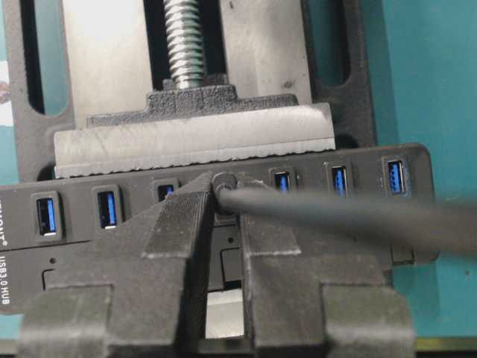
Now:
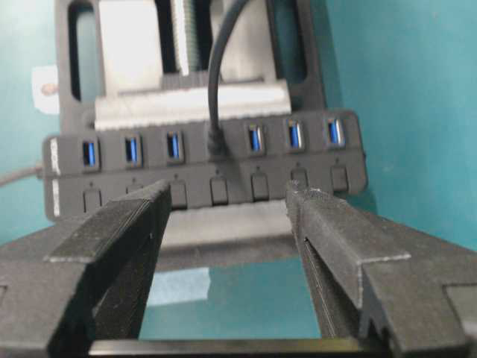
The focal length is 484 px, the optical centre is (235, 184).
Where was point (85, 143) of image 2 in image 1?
[41, 201]
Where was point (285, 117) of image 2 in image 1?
[327, 155]
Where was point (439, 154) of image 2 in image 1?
out of view
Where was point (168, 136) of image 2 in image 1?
[160, 187]
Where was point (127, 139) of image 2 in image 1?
[100, 194]
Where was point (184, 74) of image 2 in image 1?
[182, 87]
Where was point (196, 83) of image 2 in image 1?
[199, 102]
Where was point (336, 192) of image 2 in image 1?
[396, 261]
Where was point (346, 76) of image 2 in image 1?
[403, 70]
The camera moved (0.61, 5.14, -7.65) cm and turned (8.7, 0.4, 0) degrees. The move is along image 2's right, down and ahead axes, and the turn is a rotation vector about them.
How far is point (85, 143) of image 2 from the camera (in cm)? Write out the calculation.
Same point in image 1: (41, 201)
Lens distortion: small
Without the rotation = (41, 201) rotated by (-8.7, -0.4, 0) degrees = (34, 276)
Disparity in y = 276 - 143 = 133 px
Pixels from centre = 276 - 184 = 92 px
Depth = (focal length * move down - pixels from centre * move ahead) / disparity = (484 * 5.14 - 92 * (-7.65)) / 133 = (2487.76 - (-703.8)) / 133 = 3191.56 / 133 = 24.0 cm
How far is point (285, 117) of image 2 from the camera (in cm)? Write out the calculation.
Same point in image 1: (327, 155)
Lens distortion: small
Without the rotation = (327, 155) rotated by (-8.7, -0.4, 0) degrees = (324, 229)
Disparity in y = 229 - 117 = 112 px
Pixels from centre = 229 - 184 = 45 px
Depth = (focal length * move down - pixels from centre * move ahead) / disparity = (484 * 5.14 - 45 * (-7.65)) / 112 = (2487.76 - (-344.25)) / 112 = 2832.01 / 112 = 25.3 cm
